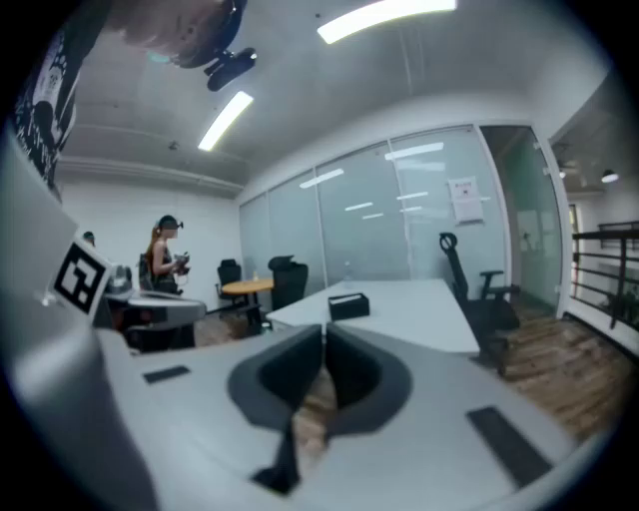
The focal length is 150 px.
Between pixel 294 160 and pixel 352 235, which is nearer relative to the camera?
pixel 352 235

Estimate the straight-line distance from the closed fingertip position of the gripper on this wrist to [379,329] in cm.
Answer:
57.4

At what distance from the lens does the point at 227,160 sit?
9.173 ft

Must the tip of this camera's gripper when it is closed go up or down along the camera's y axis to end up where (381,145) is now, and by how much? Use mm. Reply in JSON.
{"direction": "up", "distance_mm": 1396}

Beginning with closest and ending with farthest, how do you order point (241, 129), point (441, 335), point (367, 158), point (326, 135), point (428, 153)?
point (441, 335), point (428, 153), point (367, 158), point (326, 135), point (241, 129)

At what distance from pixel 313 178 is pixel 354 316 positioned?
2027mm

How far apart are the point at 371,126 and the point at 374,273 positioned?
1.933m

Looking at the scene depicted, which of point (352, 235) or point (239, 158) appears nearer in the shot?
point (352, 235)

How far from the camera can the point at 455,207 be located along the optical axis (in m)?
1.197

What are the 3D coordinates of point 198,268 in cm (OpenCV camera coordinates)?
(-261.4, 31.2, 258.7)

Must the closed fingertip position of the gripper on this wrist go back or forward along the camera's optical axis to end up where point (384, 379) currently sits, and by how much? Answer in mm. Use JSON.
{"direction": "back", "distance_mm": 59}

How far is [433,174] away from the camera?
1.281m

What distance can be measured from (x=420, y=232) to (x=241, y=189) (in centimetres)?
364.8

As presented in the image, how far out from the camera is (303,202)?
2.205 m

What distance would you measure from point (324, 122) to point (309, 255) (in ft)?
7.058

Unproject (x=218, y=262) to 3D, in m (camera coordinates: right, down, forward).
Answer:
(-2.325, 0.198, 2.909)

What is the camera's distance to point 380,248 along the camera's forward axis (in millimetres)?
1655

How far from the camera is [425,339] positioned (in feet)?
1.368

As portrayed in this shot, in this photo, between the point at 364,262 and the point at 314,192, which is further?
the point at 314,192

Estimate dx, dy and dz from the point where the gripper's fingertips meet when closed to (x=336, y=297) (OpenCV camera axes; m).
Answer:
(0.082, 0.189, 0.697)

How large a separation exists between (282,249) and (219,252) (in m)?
1.683

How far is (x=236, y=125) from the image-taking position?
2009 mm

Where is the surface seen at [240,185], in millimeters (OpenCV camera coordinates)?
(-1929, -1598, 3029)

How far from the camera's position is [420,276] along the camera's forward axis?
1435mm

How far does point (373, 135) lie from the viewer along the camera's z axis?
5.183ft

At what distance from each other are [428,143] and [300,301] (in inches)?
83.34

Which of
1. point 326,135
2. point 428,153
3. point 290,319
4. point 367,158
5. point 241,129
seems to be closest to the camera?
point 290,319
